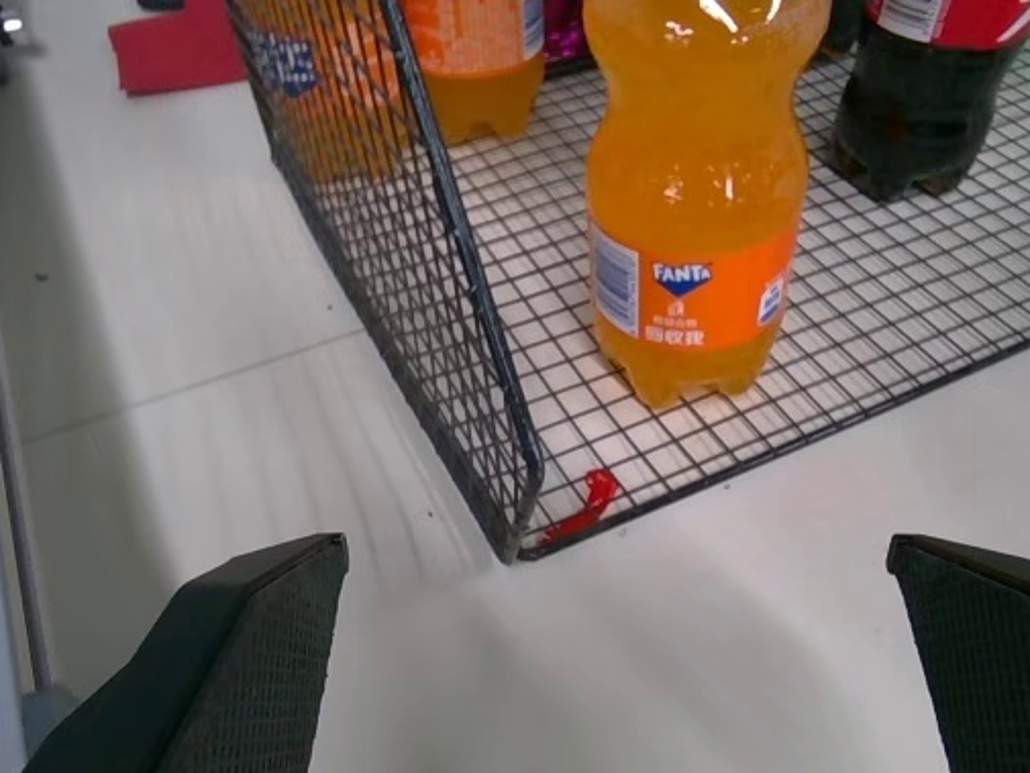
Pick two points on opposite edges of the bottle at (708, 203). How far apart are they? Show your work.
True size ≈ 5.9 cm
Opposite edges: (590, 203), (804, 203)
Size in the image = 804 − 590 = 214 px
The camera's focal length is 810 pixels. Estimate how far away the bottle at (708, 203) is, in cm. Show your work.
Distance from the camera = focal length × true size ÷ size in the image = 810 × 5.9 ÷ 214 = 22.3 cm
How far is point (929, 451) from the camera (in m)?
0.258
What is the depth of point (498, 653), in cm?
22.0
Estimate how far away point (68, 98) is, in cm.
40.1
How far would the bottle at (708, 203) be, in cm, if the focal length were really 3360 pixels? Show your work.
Distance from the camera = focal length × true size ÷ size in the image = 3360 × 5.9 ÷ 214 = 92.6 cm
